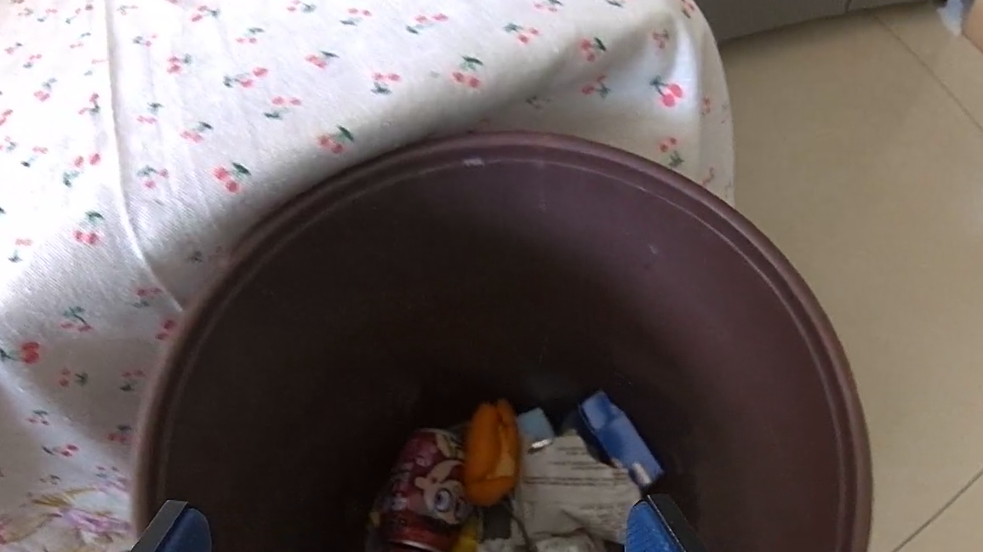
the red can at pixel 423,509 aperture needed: 2.4 inches
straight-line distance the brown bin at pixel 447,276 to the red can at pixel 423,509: 7.3 inches
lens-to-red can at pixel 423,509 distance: 15.8 inches
